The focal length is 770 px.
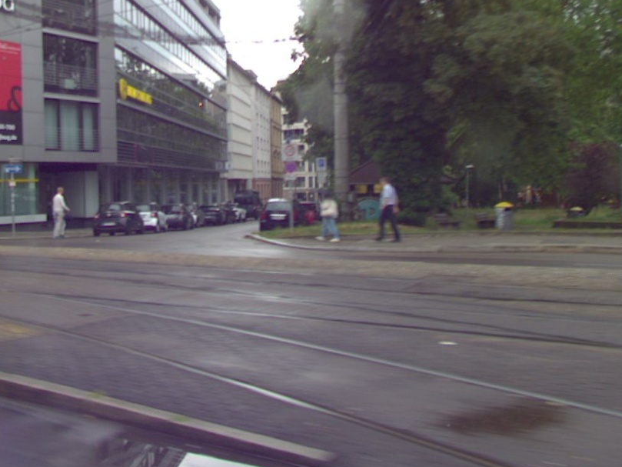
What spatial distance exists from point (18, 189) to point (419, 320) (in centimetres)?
2777

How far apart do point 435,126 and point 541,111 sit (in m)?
3.33

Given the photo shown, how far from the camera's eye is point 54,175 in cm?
3975

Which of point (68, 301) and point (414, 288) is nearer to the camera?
point (68, 301)

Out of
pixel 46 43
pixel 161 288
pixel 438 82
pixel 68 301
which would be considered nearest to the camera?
pixel 68 301

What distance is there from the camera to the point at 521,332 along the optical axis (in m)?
9.23

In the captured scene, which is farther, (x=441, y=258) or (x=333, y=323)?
(x=441, y=258)

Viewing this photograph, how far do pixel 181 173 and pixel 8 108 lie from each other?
22.7 meters

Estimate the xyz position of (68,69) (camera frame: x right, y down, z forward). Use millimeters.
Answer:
(-12959, -8552, 39337)

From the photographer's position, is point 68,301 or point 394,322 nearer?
point 394,322

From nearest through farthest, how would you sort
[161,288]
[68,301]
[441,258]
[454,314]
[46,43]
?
[454,314]
[68,301]
[161,288]
[441,258]
[46,43]

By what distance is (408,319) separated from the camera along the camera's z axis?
10081mm

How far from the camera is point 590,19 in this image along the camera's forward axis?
121 feet

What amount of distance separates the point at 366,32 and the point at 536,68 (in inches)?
225

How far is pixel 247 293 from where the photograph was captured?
1324 centimetres

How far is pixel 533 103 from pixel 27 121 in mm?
20947

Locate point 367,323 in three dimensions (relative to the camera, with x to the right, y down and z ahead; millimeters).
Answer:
(638, 1048, 9686)

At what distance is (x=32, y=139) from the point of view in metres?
33.5

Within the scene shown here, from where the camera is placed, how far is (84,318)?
9919mm

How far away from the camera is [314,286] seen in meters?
14.2

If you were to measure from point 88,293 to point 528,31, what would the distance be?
1678 cm

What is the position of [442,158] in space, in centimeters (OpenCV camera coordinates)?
(465, -267, 2945)

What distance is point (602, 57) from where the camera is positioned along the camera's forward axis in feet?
122
